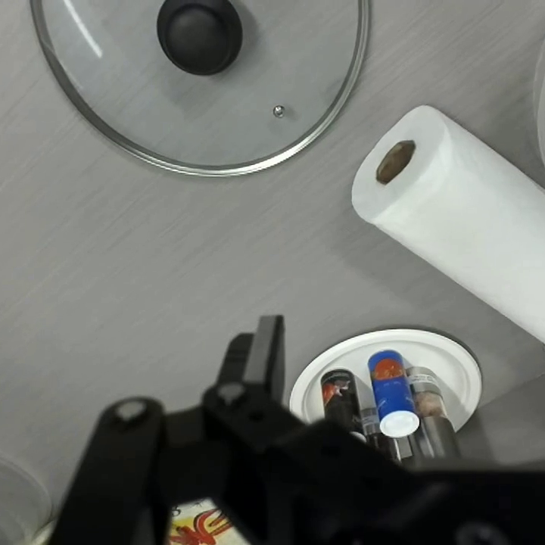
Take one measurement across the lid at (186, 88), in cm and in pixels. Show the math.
True size ≈ 22.9 cm
Edges: (62, 88), (352, 88)
Apparent size = 352 - 62 = 290 px
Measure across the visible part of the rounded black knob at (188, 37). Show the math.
True size ≈ 5.6 cm
Edges: (158, 37), (241, 37)
Apparent size = 241 - 158 = 83 px
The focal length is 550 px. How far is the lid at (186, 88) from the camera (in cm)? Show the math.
Distance = focal length * true size / apparent size = 550 * 22.9 / 290 = 43.4 cm
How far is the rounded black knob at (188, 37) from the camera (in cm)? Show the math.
Distance = focal length * true size / apparent size = 550 * 5.6 / 83 = 37.1 cm
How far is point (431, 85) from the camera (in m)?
0.465
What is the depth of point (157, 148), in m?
0.476
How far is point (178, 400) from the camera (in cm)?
66.2
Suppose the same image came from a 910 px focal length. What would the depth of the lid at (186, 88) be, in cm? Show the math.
Distance = focal length * true size / apparent size = 910 * 22.9 / 290 = 71.9 cm
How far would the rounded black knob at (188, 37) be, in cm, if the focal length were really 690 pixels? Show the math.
Distance = focal length * true size / apparent size = 690 * 5.6 / 83 = 46.6 cm
